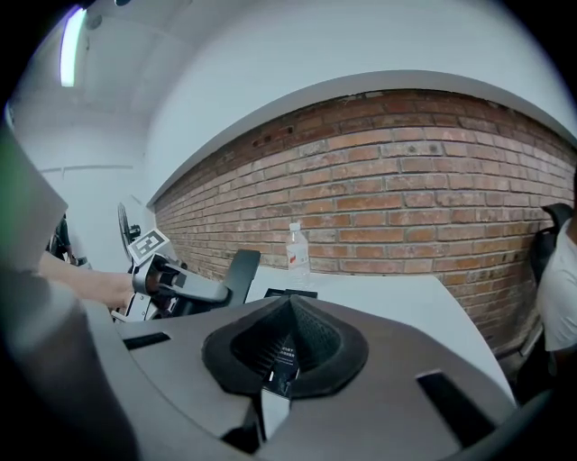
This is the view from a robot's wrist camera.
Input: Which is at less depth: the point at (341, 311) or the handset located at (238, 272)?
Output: The point at (341, 311).
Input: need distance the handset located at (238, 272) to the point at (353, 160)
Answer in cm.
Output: 49.9 cm.
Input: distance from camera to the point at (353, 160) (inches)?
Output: 17.0 in.
